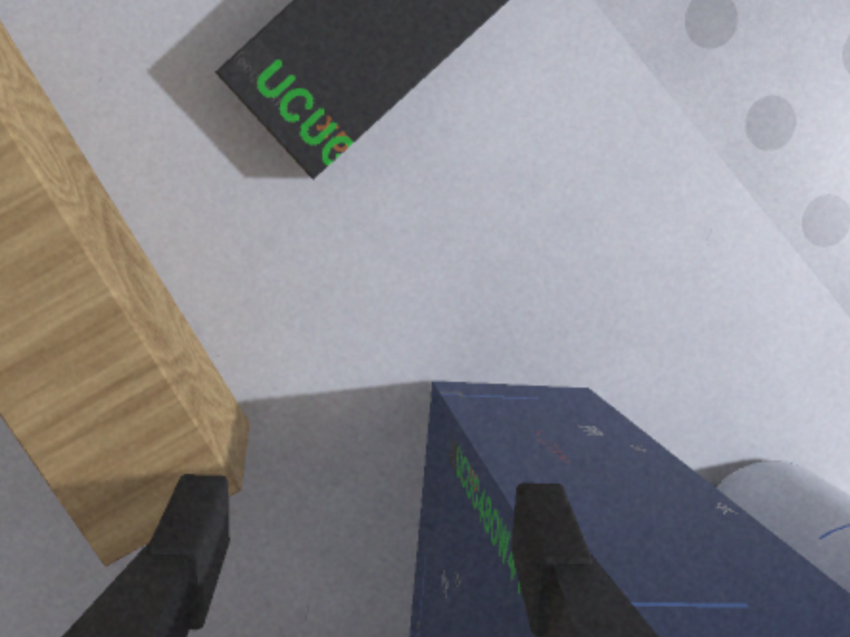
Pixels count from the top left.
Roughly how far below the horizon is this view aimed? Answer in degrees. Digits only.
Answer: 76
